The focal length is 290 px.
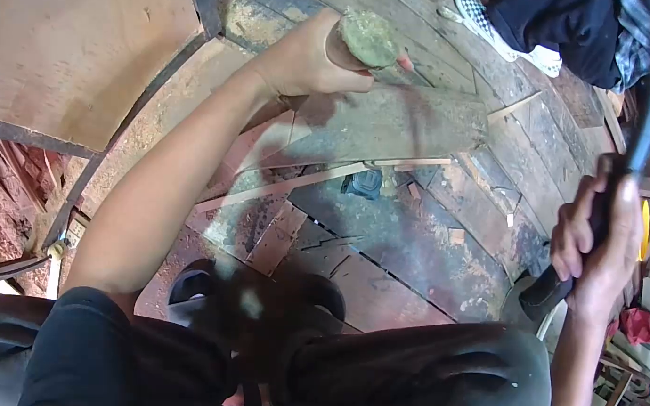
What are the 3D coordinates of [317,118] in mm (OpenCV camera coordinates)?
(-10, -139, 465)

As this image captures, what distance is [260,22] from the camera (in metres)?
0.51

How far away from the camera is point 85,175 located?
1.243ft

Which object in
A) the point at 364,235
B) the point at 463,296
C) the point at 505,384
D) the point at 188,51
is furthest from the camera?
the point at 463,296

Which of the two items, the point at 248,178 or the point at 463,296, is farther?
the point at 463,296

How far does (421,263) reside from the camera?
2.025 ft

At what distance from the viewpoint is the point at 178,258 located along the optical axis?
0.49 metres

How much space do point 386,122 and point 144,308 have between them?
58.9 cm

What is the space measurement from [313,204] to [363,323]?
0.28 meters

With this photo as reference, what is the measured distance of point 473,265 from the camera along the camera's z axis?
2.152 feet

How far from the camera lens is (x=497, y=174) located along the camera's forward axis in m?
0.68

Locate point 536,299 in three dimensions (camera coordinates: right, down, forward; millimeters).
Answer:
(196, 80, 199)

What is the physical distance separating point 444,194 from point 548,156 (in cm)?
51.5

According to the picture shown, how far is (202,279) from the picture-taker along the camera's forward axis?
48.3 centimetres

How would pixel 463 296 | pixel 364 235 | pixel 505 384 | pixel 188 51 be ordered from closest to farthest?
pixel 505 384, pixel 188 51, pixel 364 235, pixel 463 296

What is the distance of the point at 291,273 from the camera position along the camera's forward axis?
0.55 m

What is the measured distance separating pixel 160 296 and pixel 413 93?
0.63 m

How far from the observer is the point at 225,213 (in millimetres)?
509

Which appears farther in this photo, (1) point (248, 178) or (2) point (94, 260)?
(1) point (248, 178)

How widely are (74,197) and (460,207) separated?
0.81 meters

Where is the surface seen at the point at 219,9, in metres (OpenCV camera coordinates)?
(-0.207, -0.429, 0.497)

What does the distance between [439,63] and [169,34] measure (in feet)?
1.97
